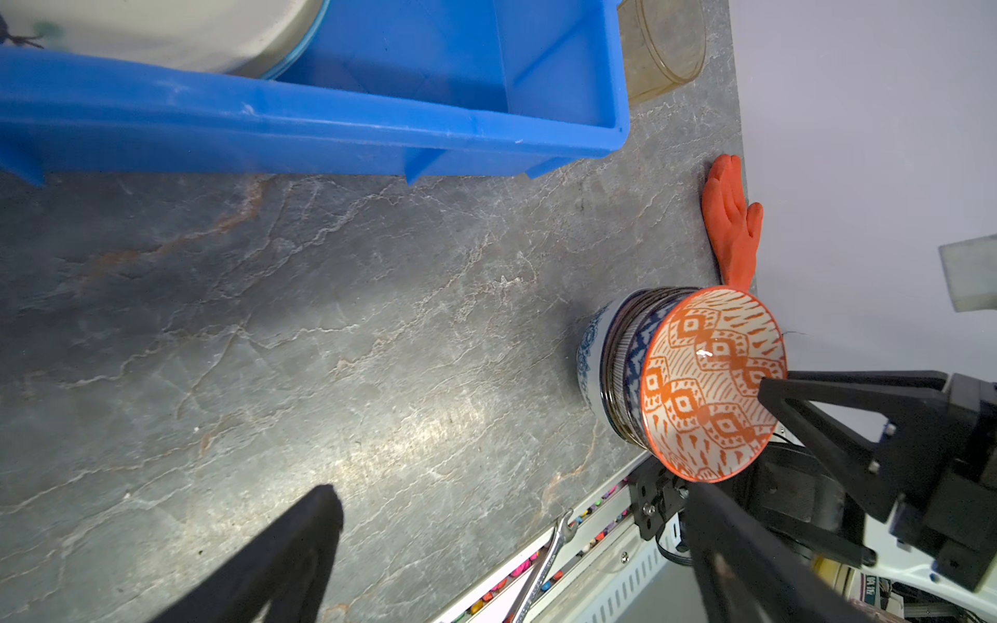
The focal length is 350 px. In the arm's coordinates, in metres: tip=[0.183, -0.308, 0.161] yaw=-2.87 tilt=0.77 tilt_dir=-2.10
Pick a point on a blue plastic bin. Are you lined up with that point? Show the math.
Blue plastic bin: at (423, 87)
Spot straight below the gripper: (363, 404)
Offset right in the image ≈ 0.033 m
Offset up in the image ≈ 0.191 m
Image right, in the arm's axes = (cos(yaw), sin(yaw)) = (cos(-2.87), sin(-2.87)) = (-0.963, -0.268)
Image up, in the arm's axes = (-sin(yaw), cos(yaw)) = (0.268, -0.963)
Move = offset right × image right + offset up × image up = 0.033 × (-0.963, -0.268) + 0.191 × (0.268, -0.963) = (0.019, -0.193) m
Target = tip + move = (0.183, -0.308) + (0.019, -0.193) = (0.202, -0.501) m
Distance to move = √(0.019² + (-0.193)²) = 0.194 m
Lined up (within 0.02 m)? 0.194 ≥ 0.02, so no
